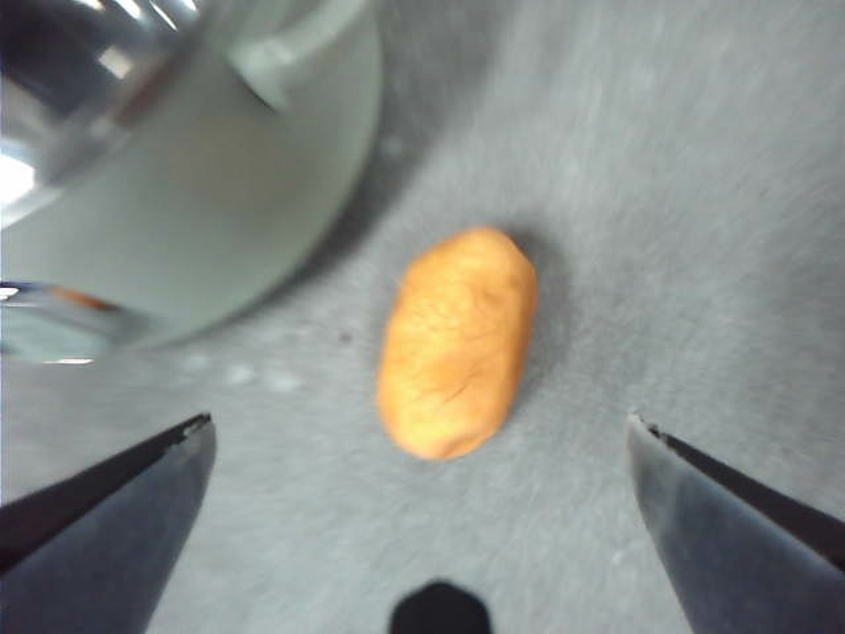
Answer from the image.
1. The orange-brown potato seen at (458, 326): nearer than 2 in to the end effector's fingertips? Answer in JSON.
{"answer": false}
